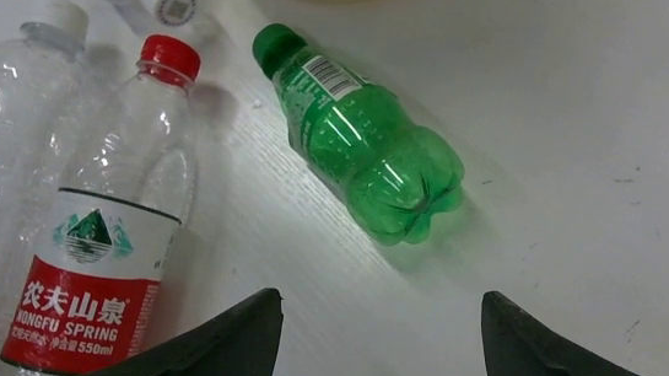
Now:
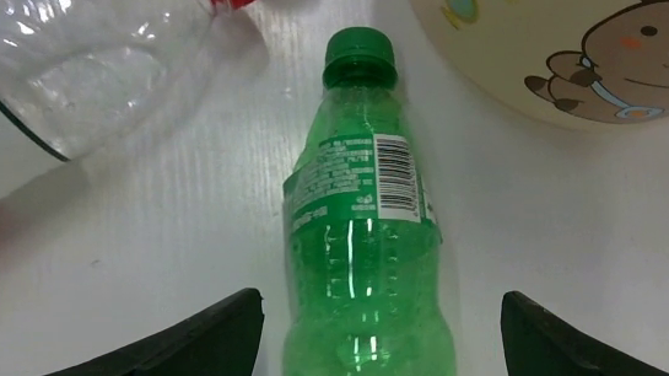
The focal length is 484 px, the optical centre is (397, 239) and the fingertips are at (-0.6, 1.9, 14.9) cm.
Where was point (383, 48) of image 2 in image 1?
[282, 30]
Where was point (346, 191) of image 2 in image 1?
[310, 104]
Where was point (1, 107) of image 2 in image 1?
[135, 204]
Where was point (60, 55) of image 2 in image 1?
[140, 163]
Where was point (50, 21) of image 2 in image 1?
[117, 148]
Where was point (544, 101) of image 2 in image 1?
out of view
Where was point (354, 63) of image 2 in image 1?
[271, 50]
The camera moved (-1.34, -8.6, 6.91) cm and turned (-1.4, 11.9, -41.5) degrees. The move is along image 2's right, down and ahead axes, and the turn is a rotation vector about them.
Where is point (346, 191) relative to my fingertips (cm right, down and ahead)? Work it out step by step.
Same point in image 1: (310, 104)
Lens distortion: small
Corrected for the turn = (310, 104) rotated by (1.4, -11.9, 41.5) degrees = (333, 26)
Parallax in y = 26 - 191 = -165 px
Pixels from centre = 26 - 239 = -213 px
Depth = (focal length * move down - pixels from centre * move ahead) / parallax = (484 * (-8.6) - (-213) * 6.91) / (-165) = (-4162.4 - (-1471.83)) / (-165) = -2690.57 / (-165) = 16.3 cm
Right of the camera = (x - centre x) * depth / focal length = (346 - 397) * 16.3 / 484 = -1.7 cm
Down from the camera = (y - centre y) * depth / focal length = (191 - 239) * 16.3 / 484 = -1.6 cm
Offset = (right, down, depth) - fingertips = (-1.7, -1.6, 16.3) - (-0.6, 1.9, 14.9) = (-1.1, -3.5, 1.4) cm
Would closing now pinch that exact spot? no
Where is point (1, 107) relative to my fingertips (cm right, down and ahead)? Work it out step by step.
Same point in image 1: (135, 204)
Lens distortion: small
Corrected for the turn = (135, 204) rotated by (1.4, -11.9, 41.5) degrees = (106, -39)
Parallax in y = -39 - 107 = -146 px
Pixels from centre = -39 - 239 = -278 px
Depth = (focal length * move down - pixels from centre * move ahead) / parallax = (484 * (-8.6) - (-278) * 6.91) / (-146) = (-4162.4 - (-1920.98)) / (-146) = -2241.42 / (-146) = 15.4 cm
Right of the camera ~ -12.8 cm
Down from the camera ~ -4.2 cm
Offset = (right, down, depth) - fingertips = (-12.8, -4.2, 15.4) - (-0.6, 1.9, 14.9) = (-12.2, -6.1, 0.5) cm
Would closing now pinch that exact spot? no
